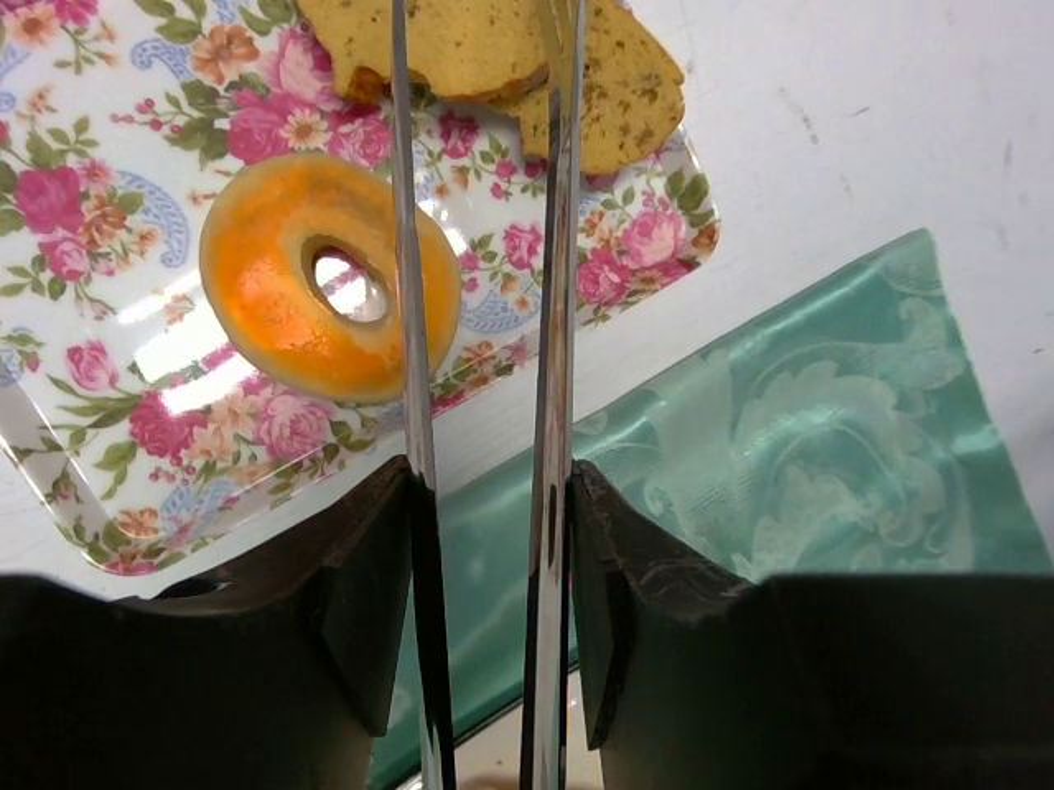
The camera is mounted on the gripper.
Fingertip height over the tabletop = 13.4 cm
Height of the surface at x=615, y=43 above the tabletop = 4.2 cm
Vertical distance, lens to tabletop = 27.9 cm
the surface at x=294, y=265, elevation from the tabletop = 4.0 cm
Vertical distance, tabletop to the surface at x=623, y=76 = 4.3 cm
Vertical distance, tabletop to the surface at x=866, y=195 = 0.0 cm
